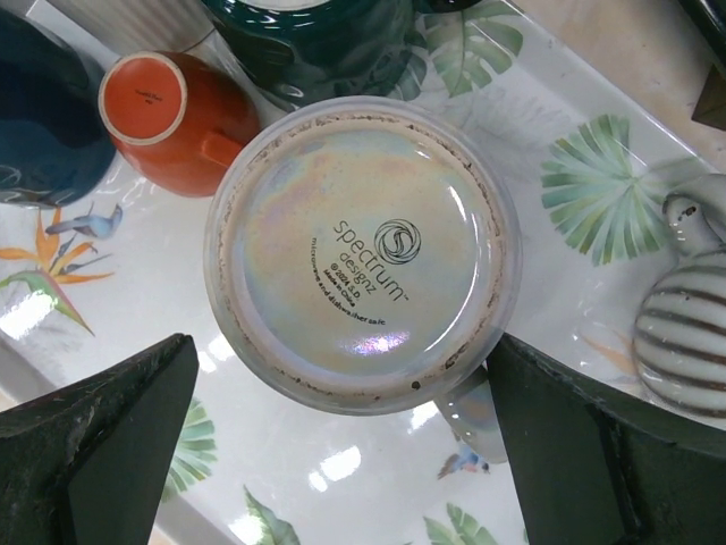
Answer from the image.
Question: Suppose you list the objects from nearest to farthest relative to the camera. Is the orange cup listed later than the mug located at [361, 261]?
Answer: yes

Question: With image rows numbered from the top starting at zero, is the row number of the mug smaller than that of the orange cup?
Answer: no

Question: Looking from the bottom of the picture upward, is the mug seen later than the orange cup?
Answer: no

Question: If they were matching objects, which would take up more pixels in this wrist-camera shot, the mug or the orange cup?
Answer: the mug

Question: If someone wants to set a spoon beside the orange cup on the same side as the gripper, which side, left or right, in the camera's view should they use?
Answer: right

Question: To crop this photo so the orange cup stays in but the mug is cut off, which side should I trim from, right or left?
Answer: right

